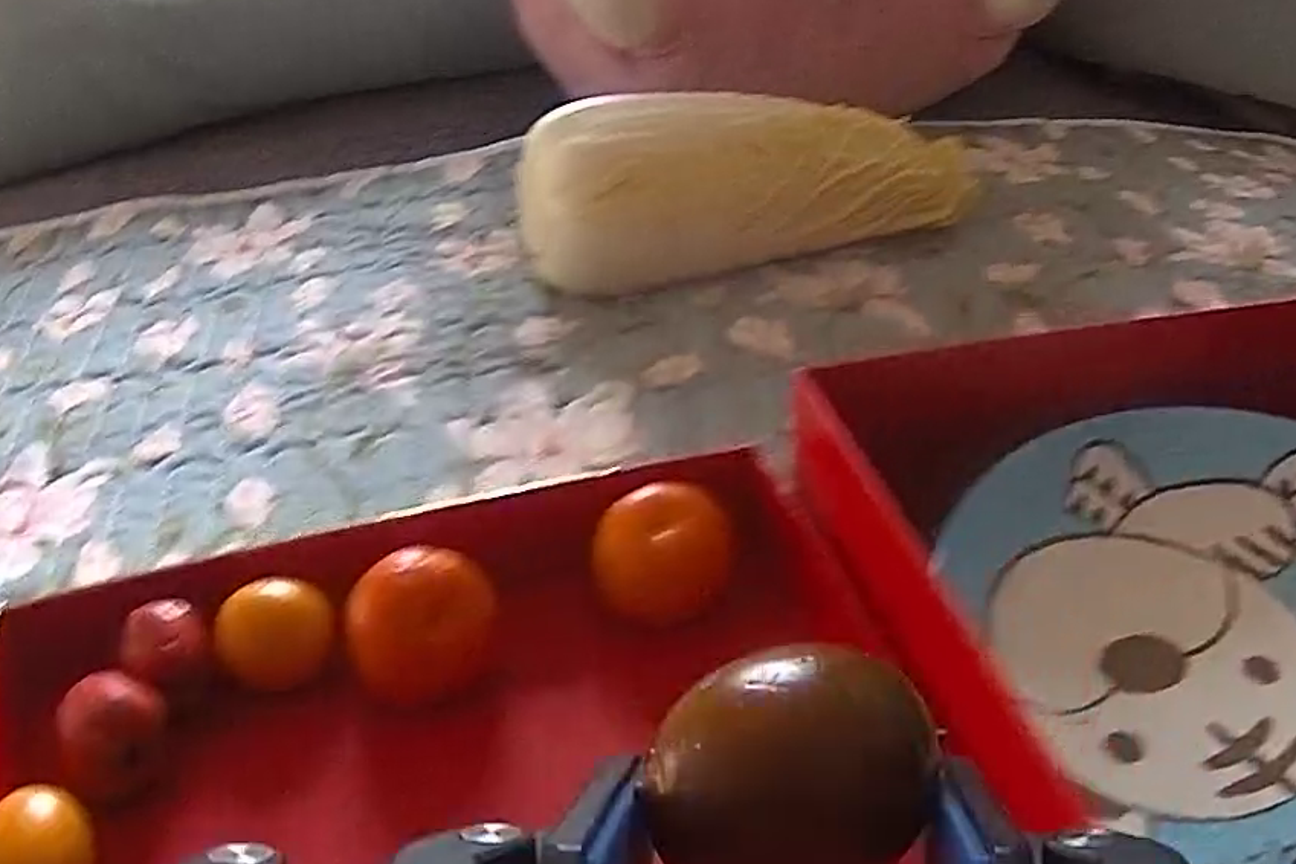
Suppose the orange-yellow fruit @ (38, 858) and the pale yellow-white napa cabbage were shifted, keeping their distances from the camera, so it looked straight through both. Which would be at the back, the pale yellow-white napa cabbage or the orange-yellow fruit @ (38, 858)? The pale yellow-white napa cabbage
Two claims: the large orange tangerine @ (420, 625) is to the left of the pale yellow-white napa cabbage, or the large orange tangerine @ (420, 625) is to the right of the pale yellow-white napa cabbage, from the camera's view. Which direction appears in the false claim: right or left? Right
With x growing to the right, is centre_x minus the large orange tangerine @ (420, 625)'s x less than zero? No
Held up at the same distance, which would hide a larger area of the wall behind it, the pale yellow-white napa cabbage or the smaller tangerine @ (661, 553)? The pale yellow-white napa cabbage
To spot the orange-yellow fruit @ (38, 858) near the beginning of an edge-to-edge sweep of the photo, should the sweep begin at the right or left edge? Left
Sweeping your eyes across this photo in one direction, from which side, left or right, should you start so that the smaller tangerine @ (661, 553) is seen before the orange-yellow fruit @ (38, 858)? Right
